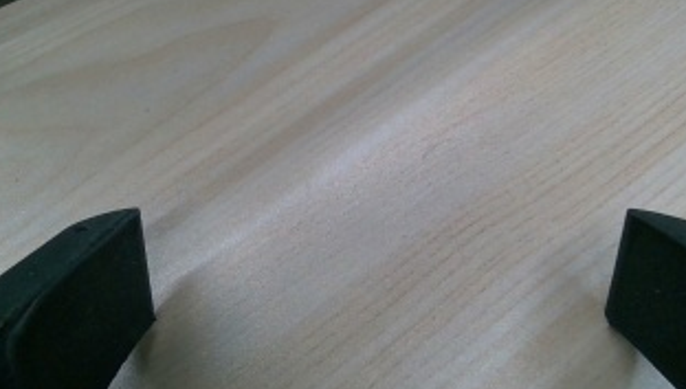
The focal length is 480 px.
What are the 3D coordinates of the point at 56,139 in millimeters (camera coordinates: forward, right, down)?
(146, -89, -17)

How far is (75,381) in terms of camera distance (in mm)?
68

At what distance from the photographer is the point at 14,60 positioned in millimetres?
161

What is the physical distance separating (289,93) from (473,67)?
0.063 m

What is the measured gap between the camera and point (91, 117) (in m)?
0.150

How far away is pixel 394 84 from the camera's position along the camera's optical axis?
0.158 meters

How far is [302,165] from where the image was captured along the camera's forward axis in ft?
0.466

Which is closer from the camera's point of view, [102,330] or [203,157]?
[102,330]

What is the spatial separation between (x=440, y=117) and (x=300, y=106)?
0.147ft

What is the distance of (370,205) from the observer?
13.6cm

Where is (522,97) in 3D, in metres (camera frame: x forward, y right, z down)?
(0.155, 0.058, -0.031)

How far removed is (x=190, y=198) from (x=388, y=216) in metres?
0.057

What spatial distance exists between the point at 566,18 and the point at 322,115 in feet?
0.322

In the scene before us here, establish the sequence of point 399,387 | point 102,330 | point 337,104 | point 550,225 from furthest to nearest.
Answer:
point 337,104 > point 550,225 > point 399,387 > point 102,330

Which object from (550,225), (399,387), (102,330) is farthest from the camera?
(550,225)

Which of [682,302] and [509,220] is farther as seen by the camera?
[509,220]

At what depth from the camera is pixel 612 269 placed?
127 mm

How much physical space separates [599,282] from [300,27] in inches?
4.92

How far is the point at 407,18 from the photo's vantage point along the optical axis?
0.173m

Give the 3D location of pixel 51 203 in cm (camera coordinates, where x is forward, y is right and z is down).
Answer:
(13.4, -8.4, 0.2)

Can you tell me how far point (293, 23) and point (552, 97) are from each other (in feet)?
0.303

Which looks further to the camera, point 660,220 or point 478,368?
point 478,368

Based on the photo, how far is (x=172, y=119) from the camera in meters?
0.150
